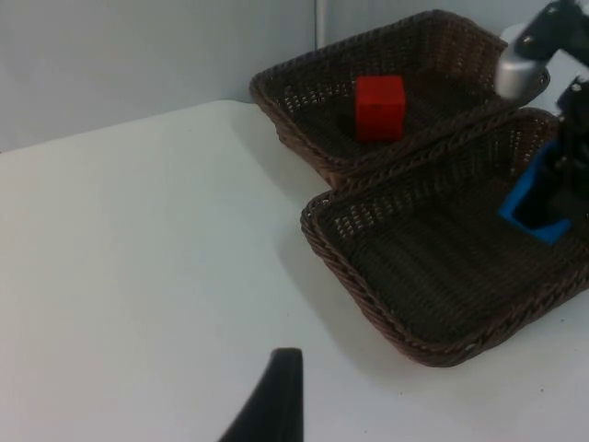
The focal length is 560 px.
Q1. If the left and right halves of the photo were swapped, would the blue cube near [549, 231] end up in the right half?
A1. no

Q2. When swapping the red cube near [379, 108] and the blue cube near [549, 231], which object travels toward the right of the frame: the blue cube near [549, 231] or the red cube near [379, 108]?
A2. the red cube

